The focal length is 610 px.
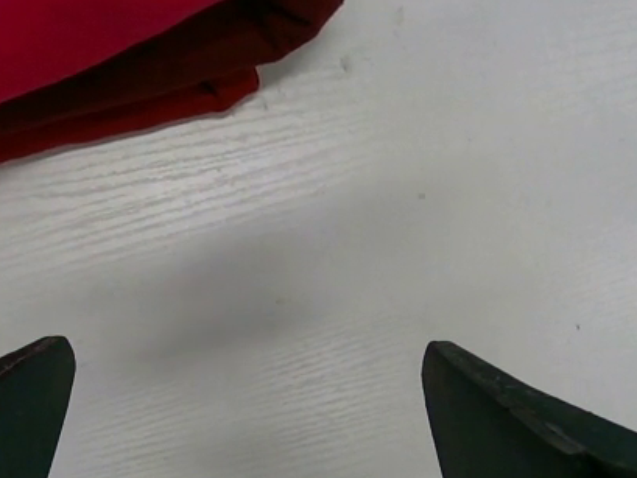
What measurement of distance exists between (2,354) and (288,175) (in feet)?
0.450

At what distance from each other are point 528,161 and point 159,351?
6.91 inches

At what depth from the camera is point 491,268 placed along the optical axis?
268 millimetres

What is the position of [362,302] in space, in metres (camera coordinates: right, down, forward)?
(0.018, 0.027, 0.259)

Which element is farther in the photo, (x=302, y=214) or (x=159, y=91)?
(x=302, y=214)

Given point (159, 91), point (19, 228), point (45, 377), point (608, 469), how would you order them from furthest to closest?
point (19, 228) → point (159, 91) → point (45, 377) → point (608, 469)

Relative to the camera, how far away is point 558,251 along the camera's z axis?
273 mm

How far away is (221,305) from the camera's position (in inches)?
9.77

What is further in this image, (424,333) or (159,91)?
(424,333)

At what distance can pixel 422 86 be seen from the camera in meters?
0.261

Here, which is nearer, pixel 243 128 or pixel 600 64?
pixel 243 128

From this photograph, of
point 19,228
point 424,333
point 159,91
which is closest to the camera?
point 159,91

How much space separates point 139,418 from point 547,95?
0.720 ft

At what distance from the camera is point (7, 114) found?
0.202 meters

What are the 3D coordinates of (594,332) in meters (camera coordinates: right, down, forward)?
(0.122, 0.042, 0.277)

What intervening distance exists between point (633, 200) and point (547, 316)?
0.064 m

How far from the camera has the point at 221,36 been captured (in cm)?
20.6

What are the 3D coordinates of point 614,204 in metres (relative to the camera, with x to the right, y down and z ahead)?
(0.129, -0.014, 0.277)

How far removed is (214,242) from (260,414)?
75 mm

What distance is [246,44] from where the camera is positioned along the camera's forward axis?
0.211 metres

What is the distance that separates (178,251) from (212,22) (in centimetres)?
9.0

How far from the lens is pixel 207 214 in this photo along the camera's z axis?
24.7cm

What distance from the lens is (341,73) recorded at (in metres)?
0.255
